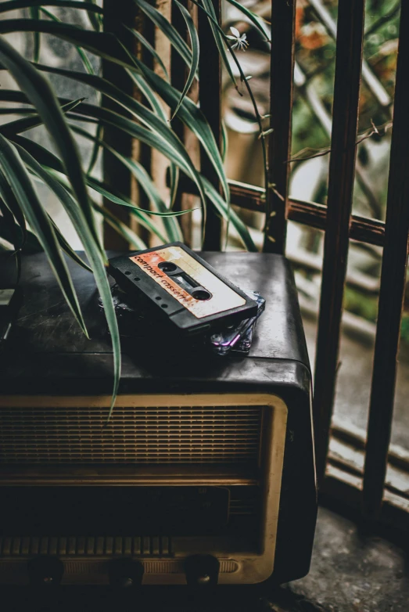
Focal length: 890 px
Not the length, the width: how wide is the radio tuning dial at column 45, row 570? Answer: 2.4 cm
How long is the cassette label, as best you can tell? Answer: 8.3 cm
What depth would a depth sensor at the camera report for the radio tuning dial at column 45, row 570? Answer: 66.5 cm
